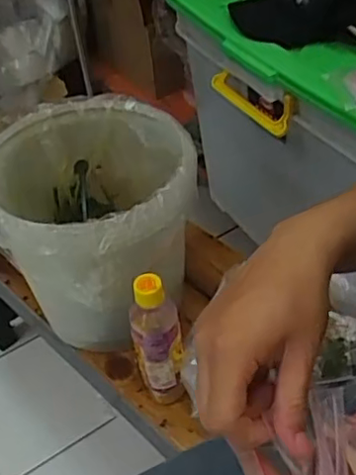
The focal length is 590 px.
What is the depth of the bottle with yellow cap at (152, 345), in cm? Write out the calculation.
Endpoints: (147, 272), (165, 403)
Actual size: about 15.4 cm
Size in the image = sqrt((165 - 147)^2 + (403 - 272)^2) = 132 px
Depth = focal length * actual size / size in the image = 590 * 15.4 / 132 = 68.8 cm
